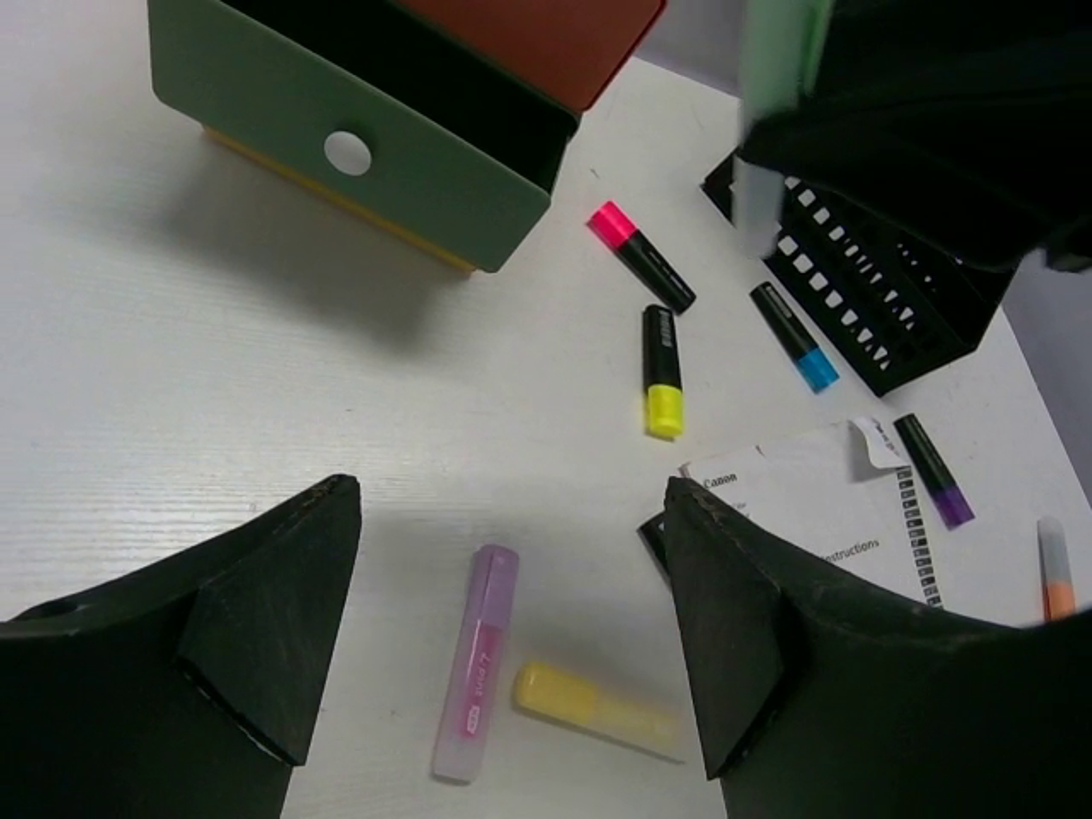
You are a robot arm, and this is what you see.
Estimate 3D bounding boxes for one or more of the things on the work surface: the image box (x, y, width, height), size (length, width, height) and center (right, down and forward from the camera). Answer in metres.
black yellow highlighter: [643, 305, 41, 135]; [0.102, 0.024, 0.016]; [0.083, -0.028, 0.492] m

